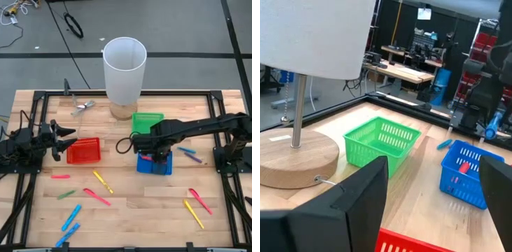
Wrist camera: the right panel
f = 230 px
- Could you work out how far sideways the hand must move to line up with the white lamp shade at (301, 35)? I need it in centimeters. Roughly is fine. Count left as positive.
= 14
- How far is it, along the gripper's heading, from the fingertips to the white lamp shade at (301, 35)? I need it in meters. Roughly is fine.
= 0.18
